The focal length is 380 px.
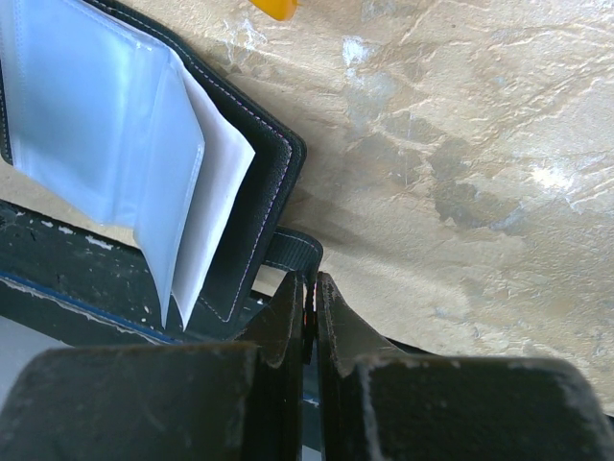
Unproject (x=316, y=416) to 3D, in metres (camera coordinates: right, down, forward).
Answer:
(0.001, 0.109, 0.228)

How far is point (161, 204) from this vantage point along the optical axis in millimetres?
151

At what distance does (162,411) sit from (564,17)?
0.442 feet

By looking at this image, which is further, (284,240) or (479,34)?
(284,240)

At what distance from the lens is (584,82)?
0.111 m

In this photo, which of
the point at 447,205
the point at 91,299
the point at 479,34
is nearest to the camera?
the point at 479,34

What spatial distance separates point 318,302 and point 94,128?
123 millimetres

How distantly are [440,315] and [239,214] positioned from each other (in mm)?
101

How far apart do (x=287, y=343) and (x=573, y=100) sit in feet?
0.367

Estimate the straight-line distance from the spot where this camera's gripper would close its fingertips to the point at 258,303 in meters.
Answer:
0.060

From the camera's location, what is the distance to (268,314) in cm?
9.9

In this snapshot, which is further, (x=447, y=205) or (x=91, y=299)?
(x=91, y=299)

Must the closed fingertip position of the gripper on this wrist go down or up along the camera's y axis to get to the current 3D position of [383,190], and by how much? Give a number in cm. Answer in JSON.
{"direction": "up", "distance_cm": 3.6}

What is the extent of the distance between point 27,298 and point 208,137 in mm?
228

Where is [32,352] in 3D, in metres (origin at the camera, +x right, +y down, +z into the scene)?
(-0.231, 0.095, 0.305)

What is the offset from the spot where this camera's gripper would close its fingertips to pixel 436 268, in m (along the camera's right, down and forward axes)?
(0.053, -0.004, 0.010)

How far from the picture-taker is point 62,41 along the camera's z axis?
0.466 ft

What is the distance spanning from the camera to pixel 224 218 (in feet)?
0.409

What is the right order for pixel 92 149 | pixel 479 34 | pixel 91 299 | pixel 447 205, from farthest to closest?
pixel 91 299, pixel 92 149, pixel 447 205, pixel 479 34

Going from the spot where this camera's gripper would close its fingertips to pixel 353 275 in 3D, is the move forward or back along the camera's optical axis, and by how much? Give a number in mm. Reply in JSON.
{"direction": "forward", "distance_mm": 25}

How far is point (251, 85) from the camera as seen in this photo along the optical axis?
143 mm

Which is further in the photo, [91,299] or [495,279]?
[91,299]

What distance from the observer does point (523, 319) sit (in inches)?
6.25

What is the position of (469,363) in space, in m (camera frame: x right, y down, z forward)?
(0.014, 0.011, 0.033)

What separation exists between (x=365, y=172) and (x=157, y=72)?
0.281 feet

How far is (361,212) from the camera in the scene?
15.6 cm

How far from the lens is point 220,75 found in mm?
144
